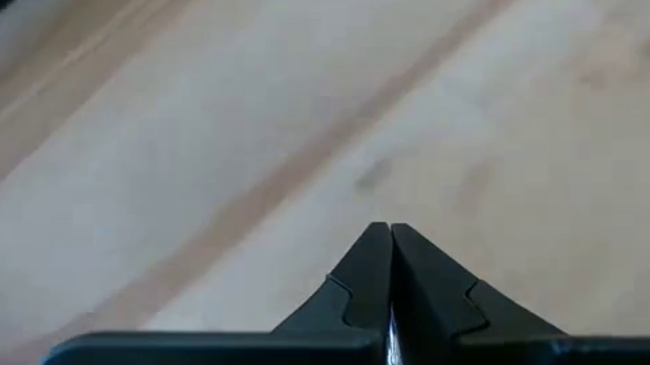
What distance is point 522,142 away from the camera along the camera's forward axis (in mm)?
125

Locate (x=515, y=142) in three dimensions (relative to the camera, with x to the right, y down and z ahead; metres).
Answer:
(0.056, -0.012, 0.125)

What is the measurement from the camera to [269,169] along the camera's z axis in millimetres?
127

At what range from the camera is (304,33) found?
127mm

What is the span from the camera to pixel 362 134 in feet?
0.415

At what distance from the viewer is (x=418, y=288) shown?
0.076m

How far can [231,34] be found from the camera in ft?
0.420

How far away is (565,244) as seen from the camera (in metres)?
0.124

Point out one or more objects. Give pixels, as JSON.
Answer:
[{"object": "brush", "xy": [392, 353]}]

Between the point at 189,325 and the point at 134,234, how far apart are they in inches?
1.18

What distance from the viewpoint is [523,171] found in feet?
0.410

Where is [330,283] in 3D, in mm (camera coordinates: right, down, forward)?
(1, 17, 73)

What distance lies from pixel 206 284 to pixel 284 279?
0.073 feet

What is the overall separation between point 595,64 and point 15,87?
0.557ft

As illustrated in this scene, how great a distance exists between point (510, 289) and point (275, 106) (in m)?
0.087
